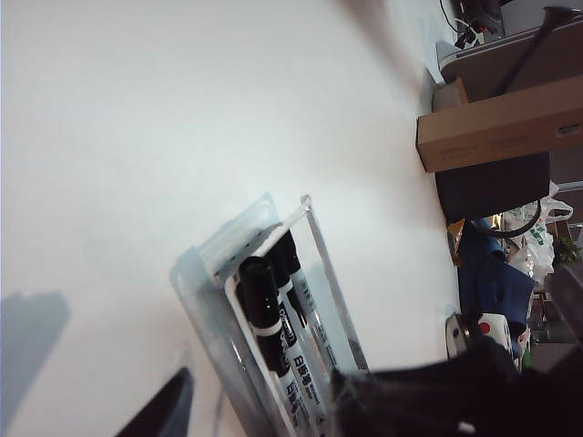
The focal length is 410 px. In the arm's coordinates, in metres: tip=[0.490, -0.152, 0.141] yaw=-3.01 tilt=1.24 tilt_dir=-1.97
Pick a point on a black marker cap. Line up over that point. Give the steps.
Black marker cap: pixel (260, 291)
Where the gripper would land: (40, 391)
Error right in the image ≈ 0.060 m
Error up in the image ≈ 0.044 m
Image right, in the arm's axes = (cos(yaw), sin(yaw)) = (cos(-3.01), sin(-3.01)) = (-0.991, -0.131)
Image up, in the arm's axes = (-sin(yaw), cos(yaw)) = (0.131, -0.991)
Move = error right × image right + error up × image up = 0.060 × (-0.991, -0.131) + 0.044 × (0.131, -0.991) = (-0.054, -0.051) m
Target = tip + move = (0.490, -0.152) + (-0.054, -0.051) = (0.436, -0.203) m
Length of the move = √((-0.054)² + (-0.051)²) = 0.074 m
Lined up before moving (within 0.02 m)? 0.074 ≥ 0.02, so no
